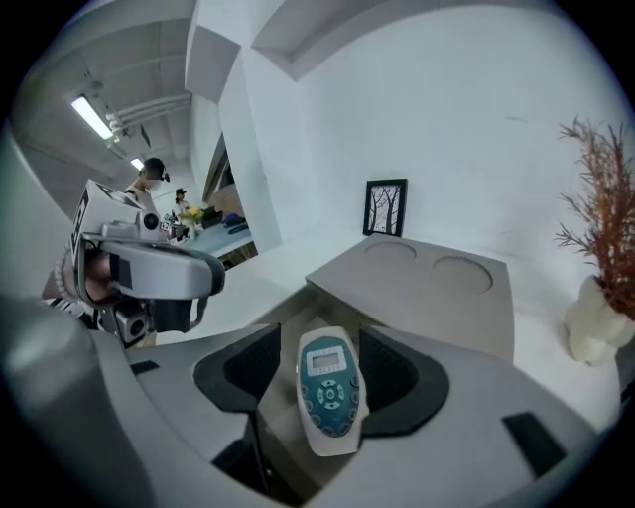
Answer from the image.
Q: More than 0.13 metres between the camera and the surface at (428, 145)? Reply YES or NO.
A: YES
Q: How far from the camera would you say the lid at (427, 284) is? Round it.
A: About 15 centimetres
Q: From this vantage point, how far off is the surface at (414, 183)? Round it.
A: About 31 centimetres
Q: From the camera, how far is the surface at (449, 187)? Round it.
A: About 25 centimetres
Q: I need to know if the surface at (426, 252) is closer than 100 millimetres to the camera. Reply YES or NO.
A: NO
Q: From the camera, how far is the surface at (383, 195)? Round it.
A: About 37 centimetres
